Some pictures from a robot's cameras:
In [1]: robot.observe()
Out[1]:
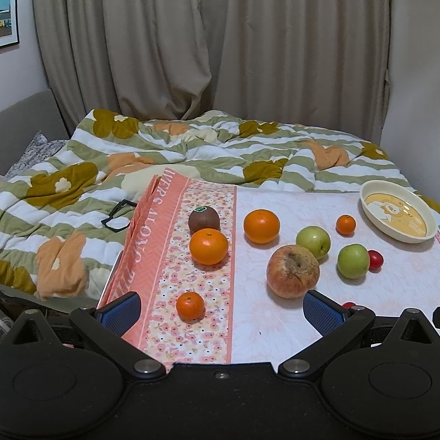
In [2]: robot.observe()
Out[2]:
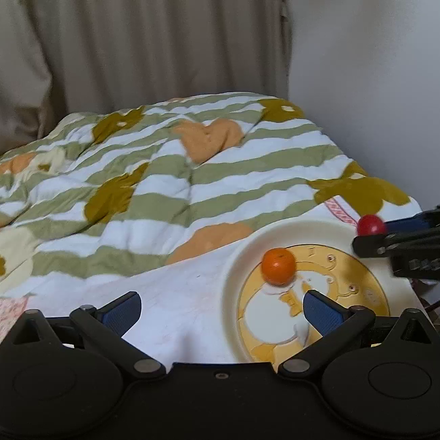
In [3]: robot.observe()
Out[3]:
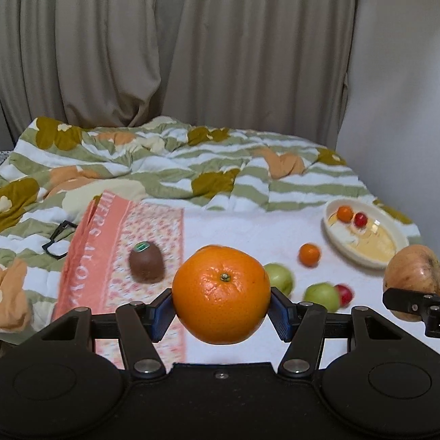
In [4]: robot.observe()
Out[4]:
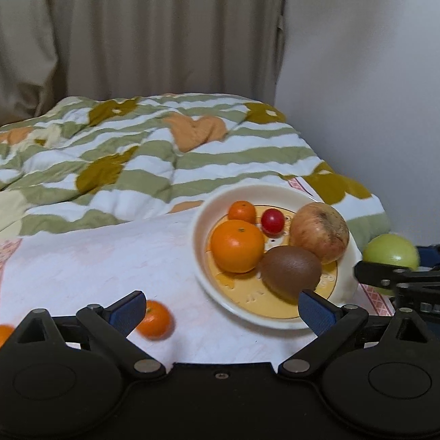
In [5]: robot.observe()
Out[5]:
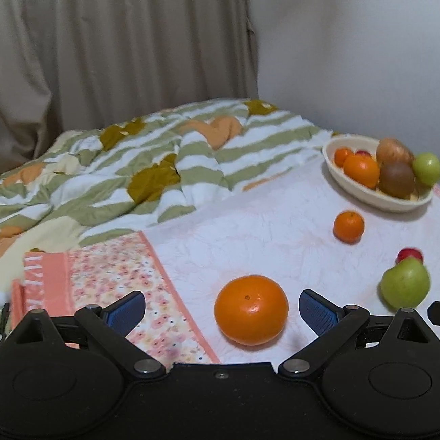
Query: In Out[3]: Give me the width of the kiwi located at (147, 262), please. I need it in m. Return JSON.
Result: {"value_m": 0.050}
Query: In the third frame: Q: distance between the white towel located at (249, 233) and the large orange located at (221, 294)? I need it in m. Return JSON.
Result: {"value_m": 0.331}
